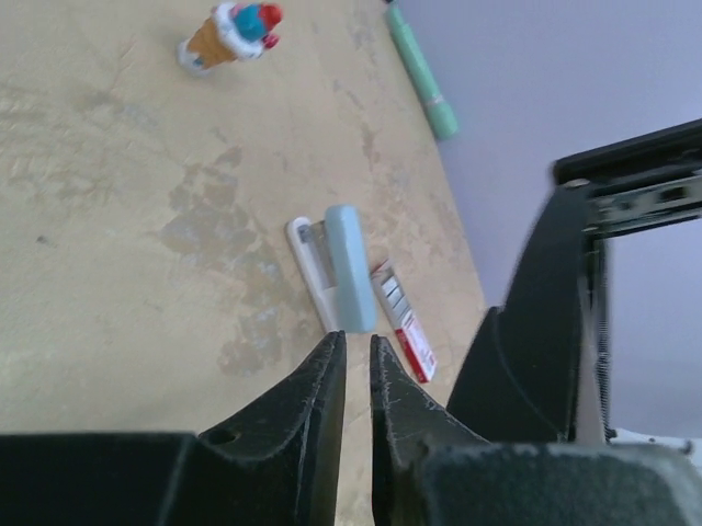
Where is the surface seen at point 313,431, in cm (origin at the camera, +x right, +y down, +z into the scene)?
(-0.6, 2.8, 7.8)

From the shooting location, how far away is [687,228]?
2.217ft

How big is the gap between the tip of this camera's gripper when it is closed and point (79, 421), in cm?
14.9

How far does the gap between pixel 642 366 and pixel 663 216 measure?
26.03 inches

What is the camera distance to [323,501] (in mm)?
88

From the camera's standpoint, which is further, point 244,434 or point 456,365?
point 456,365

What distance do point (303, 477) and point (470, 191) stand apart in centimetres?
81.6

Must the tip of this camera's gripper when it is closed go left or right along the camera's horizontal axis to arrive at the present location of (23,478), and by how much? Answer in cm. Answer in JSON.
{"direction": "left", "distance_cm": 2.4}

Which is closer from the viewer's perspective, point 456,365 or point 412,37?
point 456,365

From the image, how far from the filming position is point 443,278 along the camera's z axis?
0.66 metres

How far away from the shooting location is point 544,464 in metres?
0.03

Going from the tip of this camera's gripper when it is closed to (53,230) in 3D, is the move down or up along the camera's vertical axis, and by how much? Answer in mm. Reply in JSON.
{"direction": "up", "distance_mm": 41}

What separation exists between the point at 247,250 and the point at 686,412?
2.380ft

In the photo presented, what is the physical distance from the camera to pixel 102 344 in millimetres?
237

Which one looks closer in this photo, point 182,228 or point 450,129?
point 182,228

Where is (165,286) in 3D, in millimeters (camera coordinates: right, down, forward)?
(-105, 14, 276)

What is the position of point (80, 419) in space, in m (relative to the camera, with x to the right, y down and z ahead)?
(-0.121, 0.070, 0.218)

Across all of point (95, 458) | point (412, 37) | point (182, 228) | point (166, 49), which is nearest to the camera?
point (95, 458)

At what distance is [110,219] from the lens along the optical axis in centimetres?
26.1

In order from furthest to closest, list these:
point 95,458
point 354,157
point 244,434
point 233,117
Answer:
point 354,157 → point 233,117 → point 244,434 → point 95,458

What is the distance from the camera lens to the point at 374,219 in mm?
532

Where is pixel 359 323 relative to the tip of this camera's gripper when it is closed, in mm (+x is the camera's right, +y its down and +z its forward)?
(5, 23, 227)

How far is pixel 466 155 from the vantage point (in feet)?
2.74

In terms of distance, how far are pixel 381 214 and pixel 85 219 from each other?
35.0 centimetres

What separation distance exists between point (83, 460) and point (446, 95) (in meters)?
0.90

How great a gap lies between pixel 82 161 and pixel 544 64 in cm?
74.4

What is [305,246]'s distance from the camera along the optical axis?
0.39 meters
